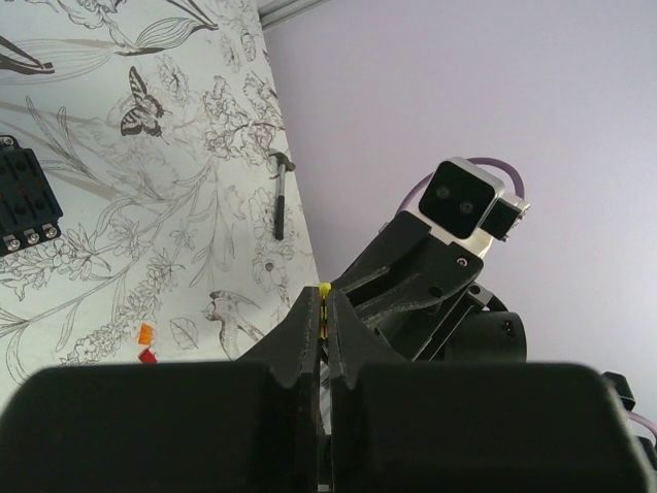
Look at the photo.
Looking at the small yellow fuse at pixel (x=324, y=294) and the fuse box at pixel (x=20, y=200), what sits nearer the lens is the small yellow fuse.
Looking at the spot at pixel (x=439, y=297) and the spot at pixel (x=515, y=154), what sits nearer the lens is the spot at pixel (x=439, y=297).
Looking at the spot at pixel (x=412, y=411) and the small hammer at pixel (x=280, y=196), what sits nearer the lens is the spot at pixel (x=412, y=411).
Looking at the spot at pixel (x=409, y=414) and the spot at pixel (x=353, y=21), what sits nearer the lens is the spot at pixel (x=409, y=414).
